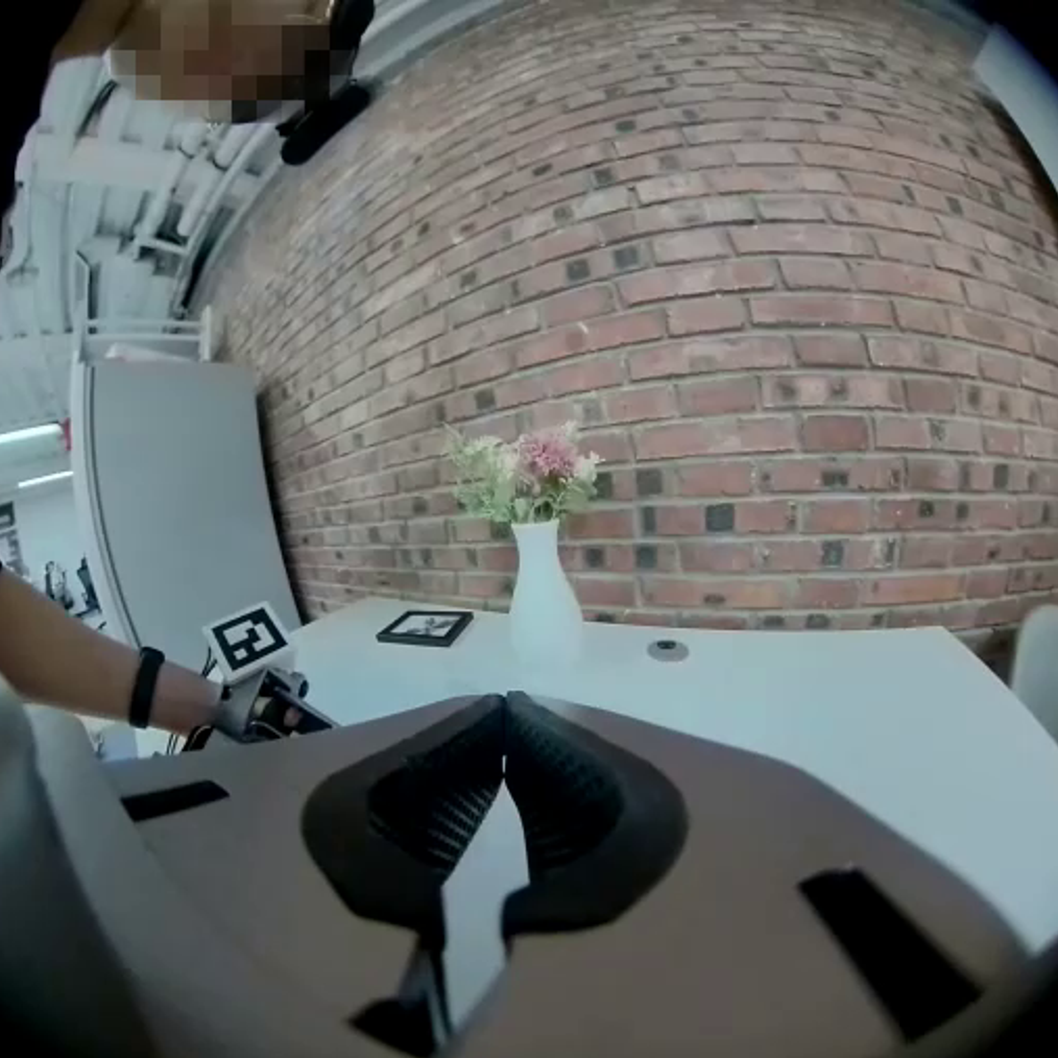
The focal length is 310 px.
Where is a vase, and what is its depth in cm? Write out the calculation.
Location: (543, 618)
Endpoints: (545, 522), (545, 664)
Size in pixels = 664 - 522 = 142 px
Physical size ≈ 18.3 cm
Depth = focal length · physical size / size in pixels = 310 · 18.3 / 142 = 40.0 cm
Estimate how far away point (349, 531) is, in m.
0.830
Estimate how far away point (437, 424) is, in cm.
61.2
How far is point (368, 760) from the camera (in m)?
0.061
